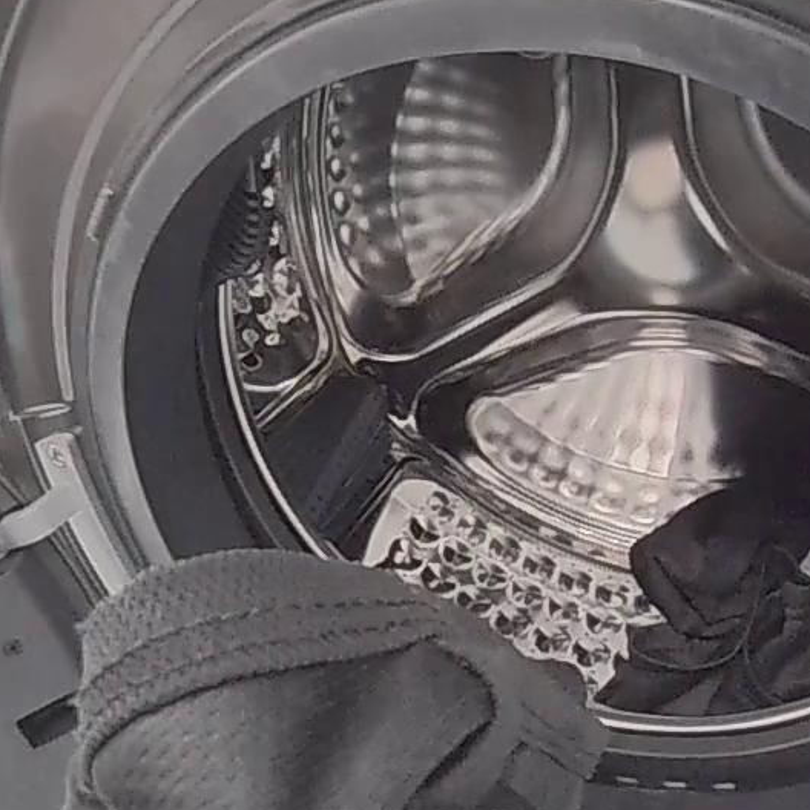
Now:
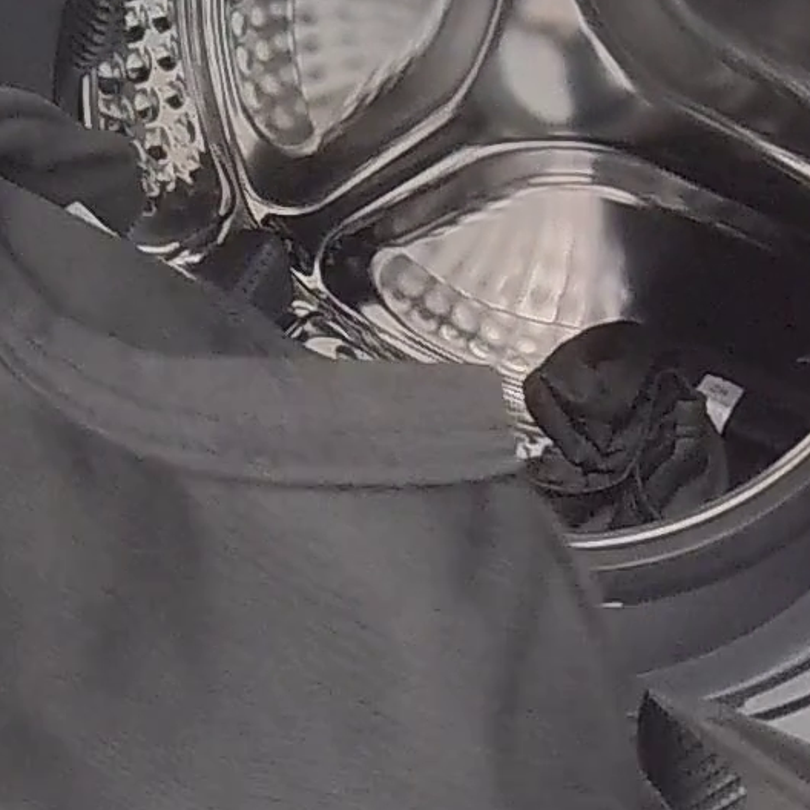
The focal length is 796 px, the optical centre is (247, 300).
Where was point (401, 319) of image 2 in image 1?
[498, 468]
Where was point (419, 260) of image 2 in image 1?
[520, 413]
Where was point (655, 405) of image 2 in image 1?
[763, 580]
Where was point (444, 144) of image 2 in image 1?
[546, 304]
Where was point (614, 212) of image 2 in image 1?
[710, 370]
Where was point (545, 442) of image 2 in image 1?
[654, 614]
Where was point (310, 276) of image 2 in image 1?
[406, 421]
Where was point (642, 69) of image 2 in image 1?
[744, 241]
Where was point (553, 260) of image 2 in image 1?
[652, 415]
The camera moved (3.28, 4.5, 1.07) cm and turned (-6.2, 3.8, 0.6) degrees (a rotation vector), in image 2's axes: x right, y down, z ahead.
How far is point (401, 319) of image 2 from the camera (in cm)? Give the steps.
Match in image 1: (498, 468)
Lens distortion: too large to triangulate
Depth by eye ≈ 55.9 cm
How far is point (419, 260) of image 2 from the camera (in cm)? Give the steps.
Match in image 1: (520, 413)
Lens distortion: too large to triangulate
Depth by eye ≈ 53.2 cm
